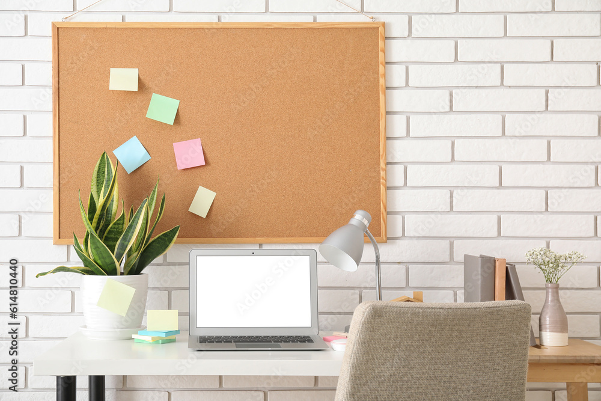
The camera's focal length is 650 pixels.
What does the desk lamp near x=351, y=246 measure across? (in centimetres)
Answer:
13
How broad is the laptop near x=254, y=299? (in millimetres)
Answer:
326
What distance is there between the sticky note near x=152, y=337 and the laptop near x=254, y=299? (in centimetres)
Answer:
27
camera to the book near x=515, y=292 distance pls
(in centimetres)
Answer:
163
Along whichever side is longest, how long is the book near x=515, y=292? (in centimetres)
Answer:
22
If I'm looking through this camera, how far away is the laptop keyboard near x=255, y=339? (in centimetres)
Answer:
162
